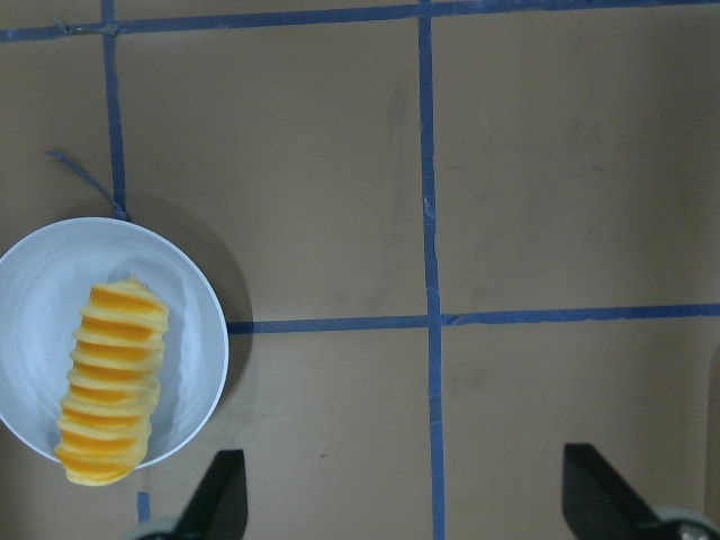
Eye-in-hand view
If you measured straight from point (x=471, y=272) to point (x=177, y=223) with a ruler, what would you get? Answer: Estimated: 23.8 cm.
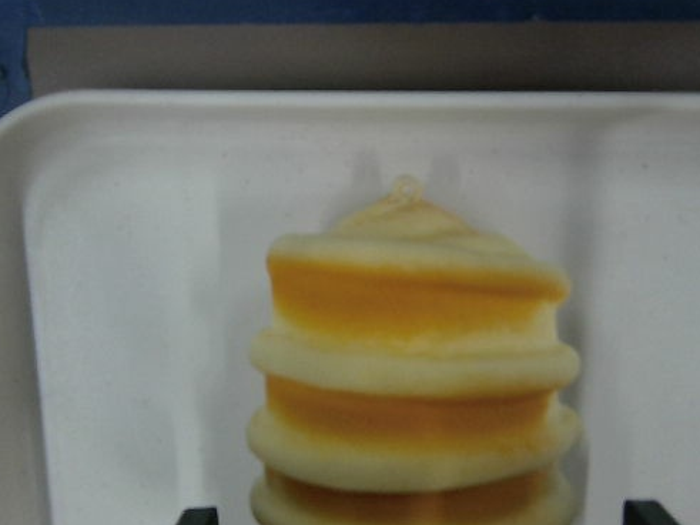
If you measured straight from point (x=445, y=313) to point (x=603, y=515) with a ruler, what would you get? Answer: Estimated: 8.1 cm.
